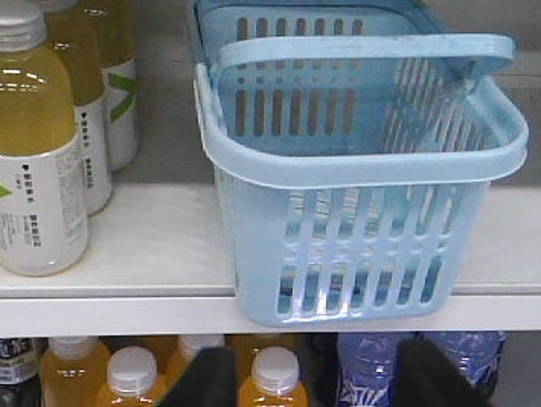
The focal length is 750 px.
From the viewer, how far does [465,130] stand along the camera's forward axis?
51.3 cm

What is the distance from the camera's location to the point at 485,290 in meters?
0.563

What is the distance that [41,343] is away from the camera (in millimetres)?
713

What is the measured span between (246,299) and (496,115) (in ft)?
0.666

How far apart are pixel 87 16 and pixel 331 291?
26.8 centimetres

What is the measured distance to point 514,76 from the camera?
2.743ft

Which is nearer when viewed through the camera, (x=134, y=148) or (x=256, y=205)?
(x=256, y=205)

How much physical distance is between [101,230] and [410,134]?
256mm

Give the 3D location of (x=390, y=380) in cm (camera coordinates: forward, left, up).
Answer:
(69.8, -11.3, -16.6)

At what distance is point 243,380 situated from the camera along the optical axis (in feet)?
2.169

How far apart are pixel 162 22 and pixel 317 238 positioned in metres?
0.410

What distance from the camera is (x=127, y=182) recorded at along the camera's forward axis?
25.57 inches

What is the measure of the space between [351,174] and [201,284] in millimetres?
179

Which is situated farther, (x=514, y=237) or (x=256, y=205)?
(x=514, y=237)

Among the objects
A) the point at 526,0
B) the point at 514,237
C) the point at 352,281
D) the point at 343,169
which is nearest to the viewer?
the point at 343,169

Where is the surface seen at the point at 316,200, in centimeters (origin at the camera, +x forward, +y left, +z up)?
(43.6, -2.7, 0.1)

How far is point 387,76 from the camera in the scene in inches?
25.43

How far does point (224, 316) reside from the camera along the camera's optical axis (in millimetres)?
542

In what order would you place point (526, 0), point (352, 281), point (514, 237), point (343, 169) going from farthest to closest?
point (526, 0) → point (514, 237) → point (352, 281) → point (343, 169)

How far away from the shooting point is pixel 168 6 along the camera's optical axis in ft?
2.538

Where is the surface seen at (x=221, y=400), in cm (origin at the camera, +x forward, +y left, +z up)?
(9.8, 0.6, -2.6)

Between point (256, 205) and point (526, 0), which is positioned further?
point (526, 0)

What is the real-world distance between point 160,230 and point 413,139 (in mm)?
214
